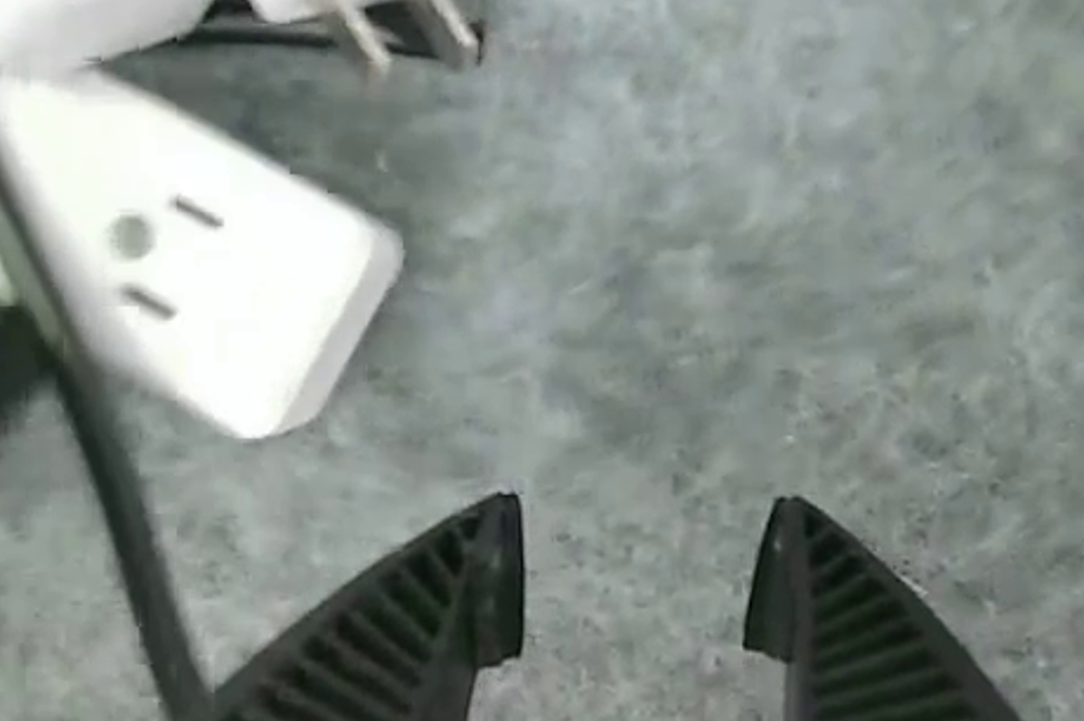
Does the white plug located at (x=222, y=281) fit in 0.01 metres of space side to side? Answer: Nope.
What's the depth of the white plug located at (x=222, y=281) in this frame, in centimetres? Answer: The white plug located at (x=222, y=281) sits 12.1 centimetres from the camera.
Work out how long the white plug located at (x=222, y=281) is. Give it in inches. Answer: The actual length of the white plug located at (x=222, y=281) is close to 1.8 inches.
